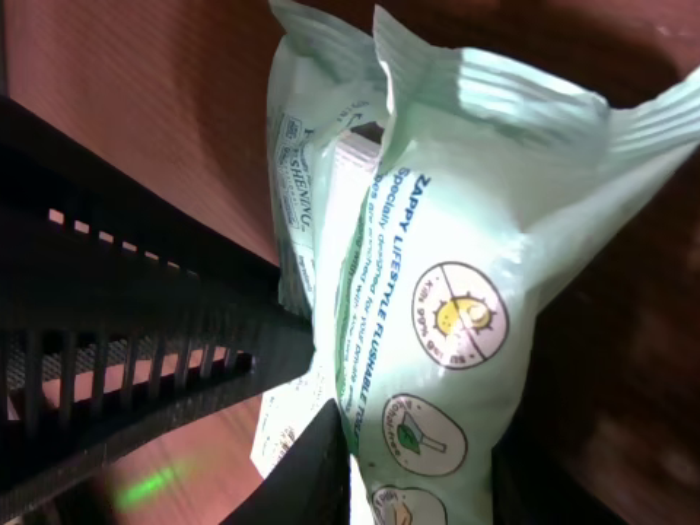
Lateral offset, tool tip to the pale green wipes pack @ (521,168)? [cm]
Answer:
right: 1.8 centimetres
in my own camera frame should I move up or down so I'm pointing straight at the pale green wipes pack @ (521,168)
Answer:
up
